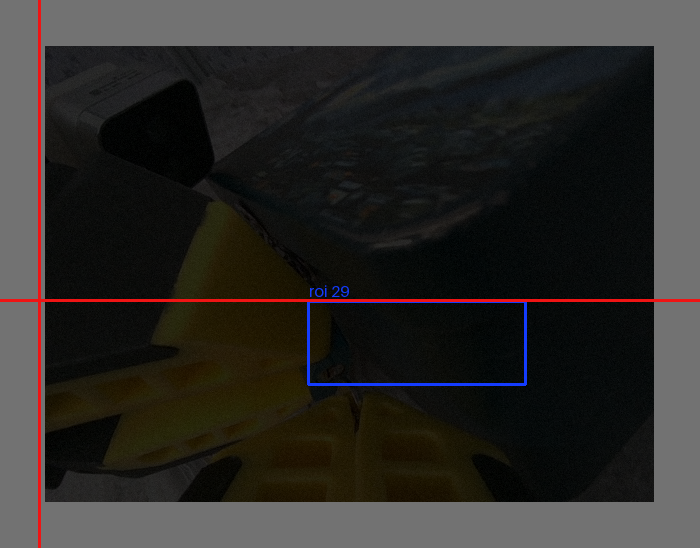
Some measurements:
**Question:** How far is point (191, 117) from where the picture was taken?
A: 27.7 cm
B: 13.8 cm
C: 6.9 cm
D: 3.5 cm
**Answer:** B

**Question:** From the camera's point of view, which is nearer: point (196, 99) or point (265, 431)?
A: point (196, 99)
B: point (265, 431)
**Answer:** B

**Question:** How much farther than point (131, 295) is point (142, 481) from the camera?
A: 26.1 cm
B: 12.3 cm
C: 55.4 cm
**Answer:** B

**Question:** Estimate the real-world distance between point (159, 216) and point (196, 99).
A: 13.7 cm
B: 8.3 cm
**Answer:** B

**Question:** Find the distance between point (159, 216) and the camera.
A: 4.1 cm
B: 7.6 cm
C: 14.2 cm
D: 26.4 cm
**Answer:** B

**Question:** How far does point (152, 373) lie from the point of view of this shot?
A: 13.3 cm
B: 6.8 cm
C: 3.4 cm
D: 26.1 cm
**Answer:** B

